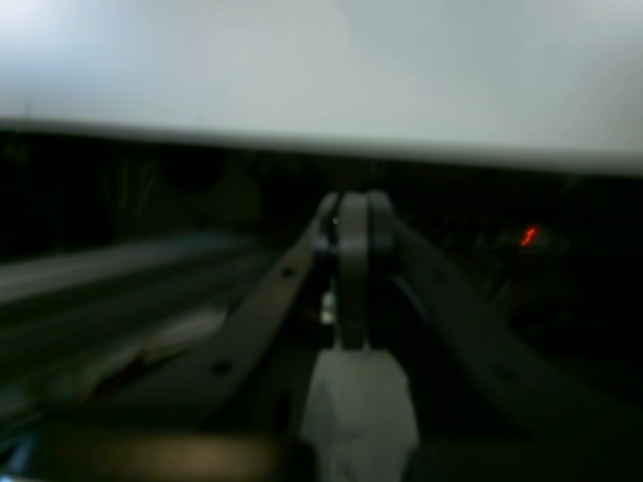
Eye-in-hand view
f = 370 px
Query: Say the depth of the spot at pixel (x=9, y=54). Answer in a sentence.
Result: Judging by eye, the spot at pixel (x=9, y=54) is 0.290 metres from the camera.
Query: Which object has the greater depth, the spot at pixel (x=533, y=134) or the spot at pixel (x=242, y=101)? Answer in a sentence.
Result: As for the spot at pixel (x=533, y=134) and the spot at pixel (x=242, y=101), the farther away is the spot at pixel (x=242, y=101).
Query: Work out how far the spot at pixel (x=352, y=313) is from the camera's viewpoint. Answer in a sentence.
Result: Judging by eye, the spot at pixel (x=352, y=313) is 0.096 metres from the camera.
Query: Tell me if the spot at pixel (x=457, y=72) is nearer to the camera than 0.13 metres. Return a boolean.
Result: False
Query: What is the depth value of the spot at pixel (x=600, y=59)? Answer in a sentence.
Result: The depth of the spot at pixel (x=600, y=59) is 0.153 metres.
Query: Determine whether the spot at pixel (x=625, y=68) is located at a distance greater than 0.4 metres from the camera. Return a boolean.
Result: False
